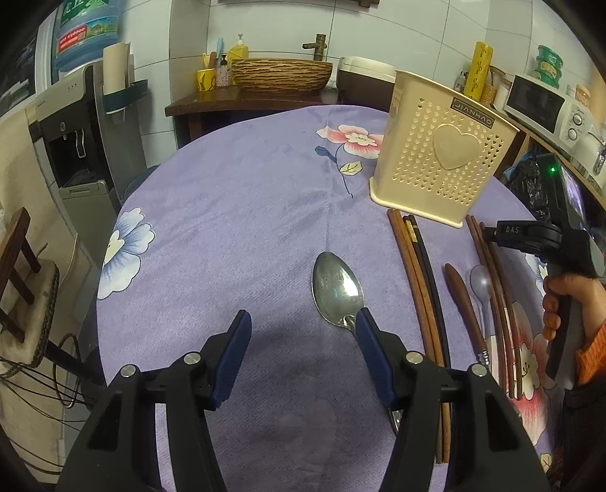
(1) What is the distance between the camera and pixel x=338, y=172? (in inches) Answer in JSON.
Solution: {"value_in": 11.4}
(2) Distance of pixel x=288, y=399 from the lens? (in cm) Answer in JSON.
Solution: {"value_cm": 11.8}
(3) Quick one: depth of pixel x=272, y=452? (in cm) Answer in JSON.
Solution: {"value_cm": 9.4}
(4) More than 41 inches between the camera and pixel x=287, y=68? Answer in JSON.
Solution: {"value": false}
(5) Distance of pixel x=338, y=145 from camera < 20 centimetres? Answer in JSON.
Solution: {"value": false}
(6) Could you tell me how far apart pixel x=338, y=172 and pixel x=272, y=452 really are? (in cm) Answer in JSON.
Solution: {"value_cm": 30.1}
